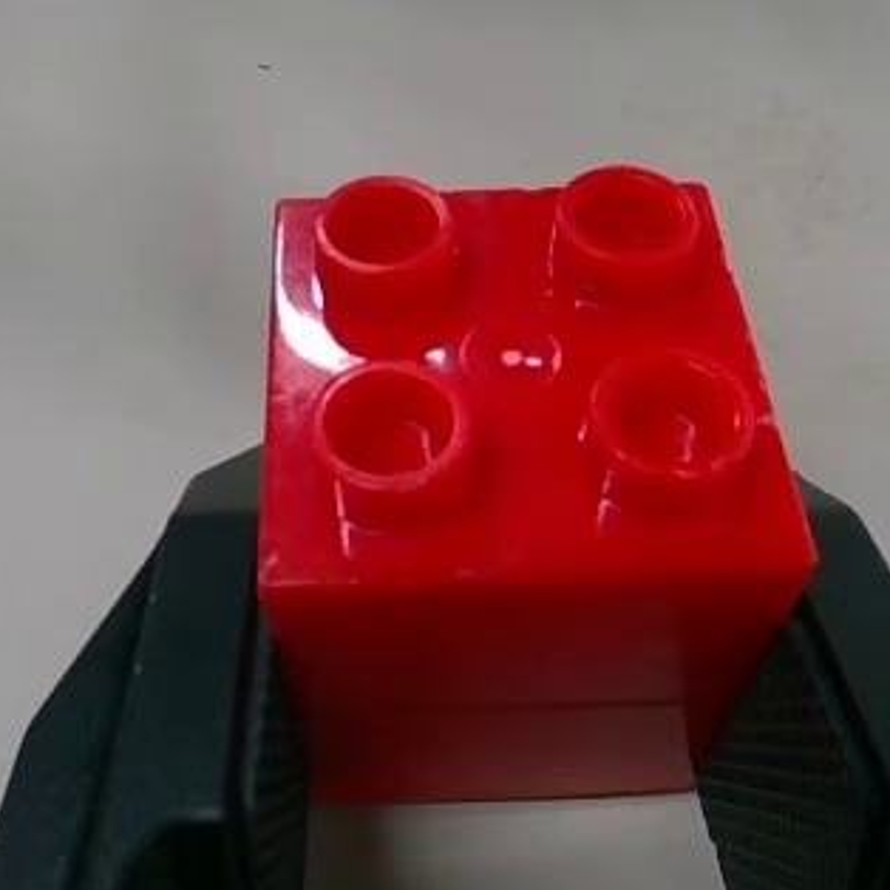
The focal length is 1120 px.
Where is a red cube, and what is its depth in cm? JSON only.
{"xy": [537, 556], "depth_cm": 6.4}
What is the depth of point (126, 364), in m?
0.106
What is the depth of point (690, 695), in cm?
7.3
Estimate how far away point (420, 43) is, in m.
0.134
